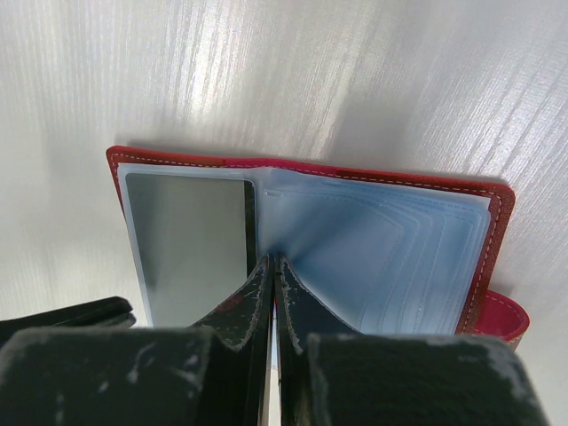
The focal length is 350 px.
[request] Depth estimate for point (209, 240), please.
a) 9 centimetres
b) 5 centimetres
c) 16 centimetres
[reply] c)
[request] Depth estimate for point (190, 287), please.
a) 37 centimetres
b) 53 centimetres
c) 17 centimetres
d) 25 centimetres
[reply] c)
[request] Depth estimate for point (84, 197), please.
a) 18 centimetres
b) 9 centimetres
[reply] a)
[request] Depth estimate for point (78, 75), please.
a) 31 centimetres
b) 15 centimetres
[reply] b)
